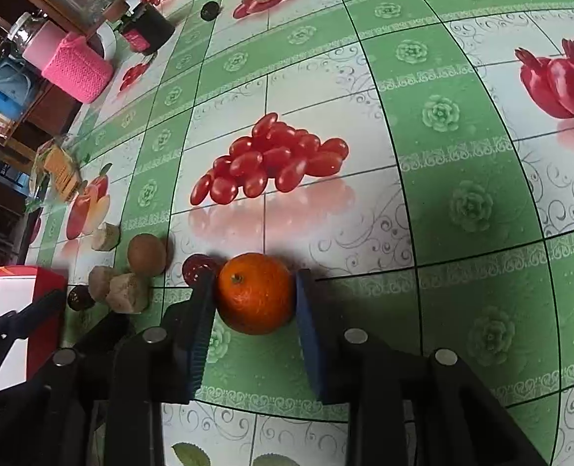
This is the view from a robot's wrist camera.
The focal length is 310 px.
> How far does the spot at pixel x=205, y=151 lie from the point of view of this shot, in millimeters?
It's roughly 187mm from the lens.
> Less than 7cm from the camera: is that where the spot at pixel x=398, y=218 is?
no
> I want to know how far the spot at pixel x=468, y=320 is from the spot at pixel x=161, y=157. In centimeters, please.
About 21.8cm.
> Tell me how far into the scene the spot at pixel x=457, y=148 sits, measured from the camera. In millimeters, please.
Depth: 117mm.
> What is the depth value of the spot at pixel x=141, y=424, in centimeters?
The depth is 4.9cm.
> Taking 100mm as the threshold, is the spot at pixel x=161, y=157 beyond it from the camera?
yes
